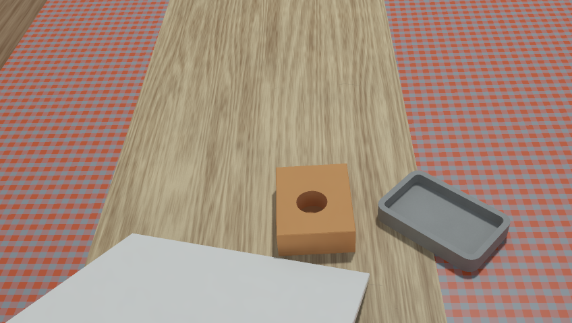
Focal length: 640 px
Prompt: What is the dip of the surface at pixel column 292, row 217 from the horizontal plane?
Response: 0°.

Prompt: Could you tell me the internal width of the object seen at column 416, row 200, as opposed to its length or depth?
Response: 4.2cm.

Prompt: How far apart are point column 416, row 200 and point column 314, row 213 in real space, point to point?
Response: 7.8cm.

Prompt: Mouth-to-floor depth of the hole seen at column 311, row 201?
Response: 1.5cm.

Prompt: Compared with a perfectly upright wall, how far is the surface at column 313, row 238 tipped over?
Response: 0°.

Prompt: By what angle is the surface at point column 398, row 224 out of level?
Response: 89°.

